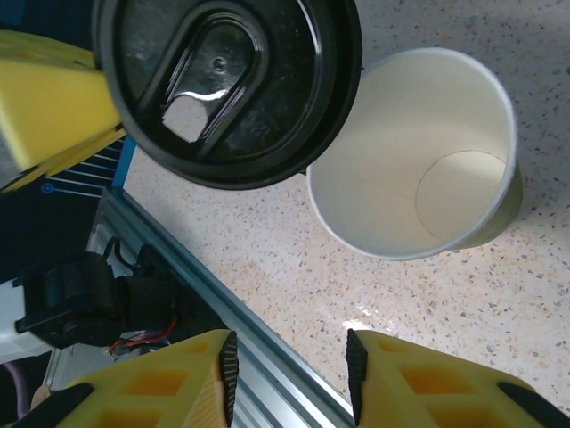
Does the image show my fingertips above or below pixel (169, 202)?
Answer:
Below.
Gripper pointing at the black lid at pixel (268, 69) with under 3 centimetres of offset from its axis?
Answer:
No.
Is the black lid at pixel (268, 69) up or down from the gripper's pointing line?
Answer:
Up.
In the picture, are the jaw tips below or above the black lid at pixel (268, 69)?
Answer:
Below.
